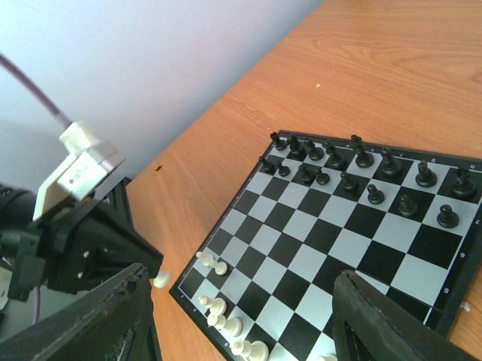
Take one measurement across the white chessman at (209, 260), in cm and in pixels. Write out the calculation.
Real size ≈ 4.4 cm
Edges: (198, 252), (226, 272)
Size in the image = √((226 − 198)² + (272 − 252)²) = 34 px
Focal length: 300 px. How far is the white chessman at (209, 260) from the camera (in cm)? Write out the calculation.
Depth = focal length × real size ÷ size in the image = 300 × 4.4 ÷ 34 = 38.8 cm
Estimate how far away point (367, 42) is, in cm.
47.6
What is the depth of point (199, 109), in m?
0.716
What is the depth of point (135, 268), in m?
0.085
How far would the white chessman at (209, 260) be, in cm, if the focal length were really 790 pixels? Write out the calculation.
Depth = focal length × real size ÷ size in the image = 790 × 4.4 ÷ 34 = 102.2 cm
